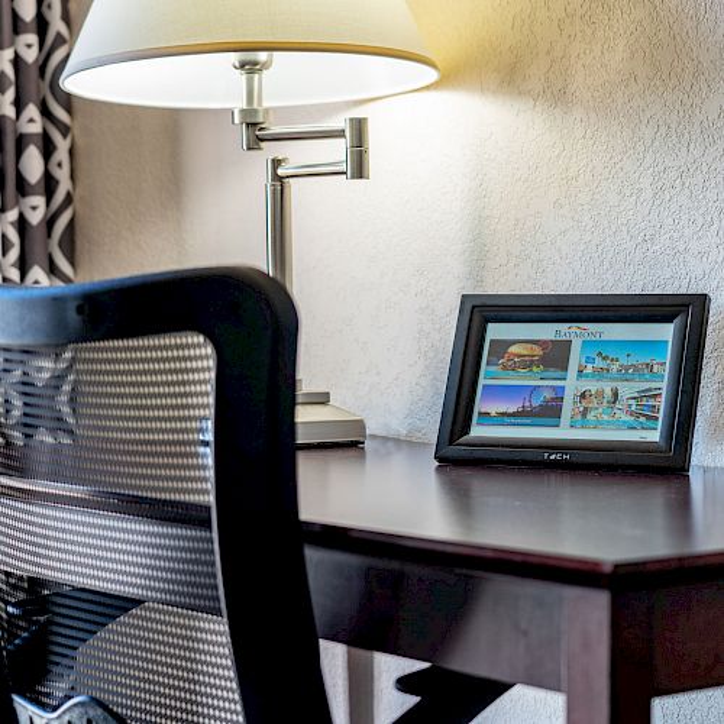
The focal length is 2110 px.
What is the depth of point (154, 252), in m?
2.585
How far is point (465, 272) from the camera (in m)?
2.092
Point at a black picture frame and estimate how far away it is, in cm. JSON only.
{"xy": [574, 314], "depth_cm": 187.1}
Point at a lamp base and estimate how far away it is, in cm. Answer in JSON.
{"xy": [326, 423], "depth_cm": 202.6}
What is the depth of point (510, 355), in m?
1.905
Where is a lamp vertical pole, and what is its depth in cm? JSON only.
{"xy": [278, 223], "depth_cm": 211.1}
